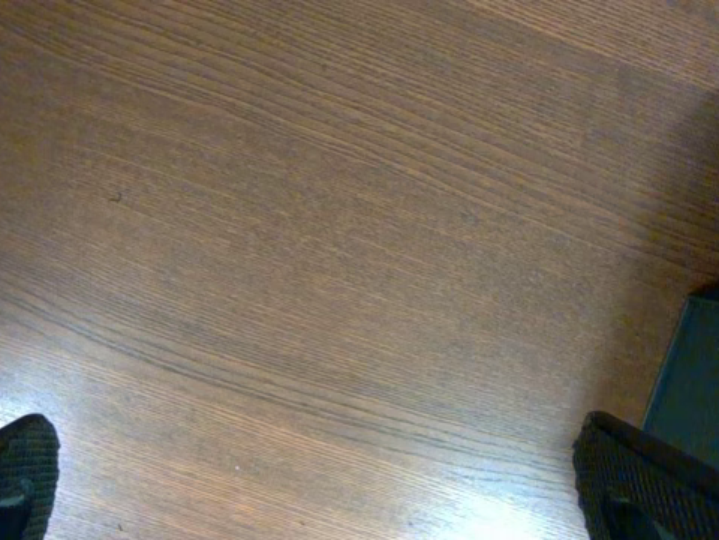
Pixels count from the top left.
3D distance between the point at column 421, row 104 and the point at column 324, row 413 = 201 millimeters
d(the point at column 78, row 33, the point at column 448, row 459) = 349 millimeters
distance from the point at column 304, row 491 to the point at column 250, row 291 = 138 millimeters
